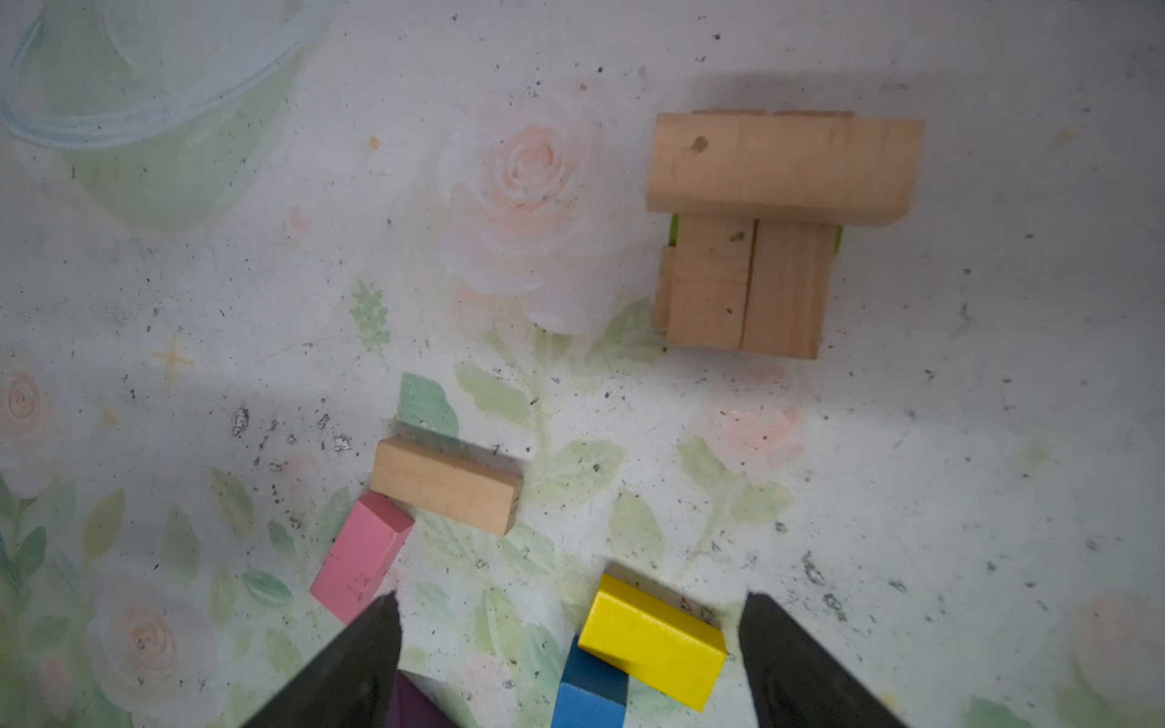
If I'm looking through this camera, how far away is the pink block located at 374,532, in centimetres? Close to 20.9 cm.
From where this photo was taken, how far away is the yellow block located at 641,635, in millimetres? 184 mm or so.
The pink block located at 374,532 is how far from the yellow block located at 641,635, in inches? I'd say 5.5 in.
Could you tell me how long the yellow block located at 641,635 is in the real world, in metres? It comes to about 0.060 m.
